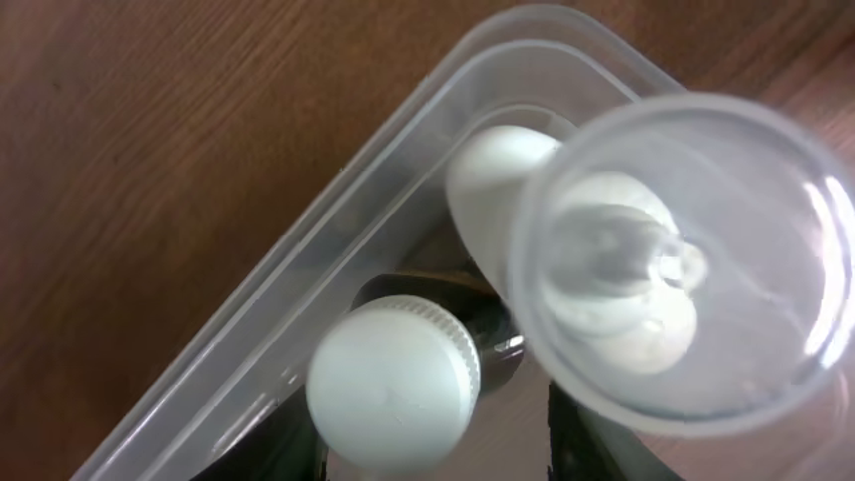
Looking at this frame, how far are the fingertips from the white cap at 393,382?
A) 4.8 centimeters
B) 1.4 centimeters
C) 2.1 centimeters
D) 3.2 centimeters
D
